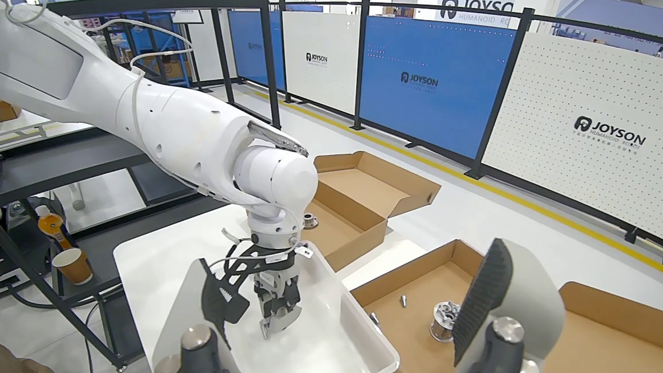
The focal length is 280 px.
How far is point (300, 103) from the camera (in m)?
3.376
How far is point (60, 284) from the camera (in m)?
0.727
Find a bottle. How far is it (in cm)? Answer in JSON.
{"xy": [54, 225], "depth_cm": 72.6}
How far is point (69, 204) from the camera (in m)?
1.487
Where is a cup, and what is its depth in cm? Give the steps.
Position in the image: (72, 263)
Edge pixels: (61, 252), (89, 280)
Span in pixels = √((89 − 61)² + (280 − 252)²) = 40 px
True span ≈ 10.8 cm
Depth = focal length × true span ÷ span in pixels = 280 × 10.8 ÷ 40 = 75.6 cm
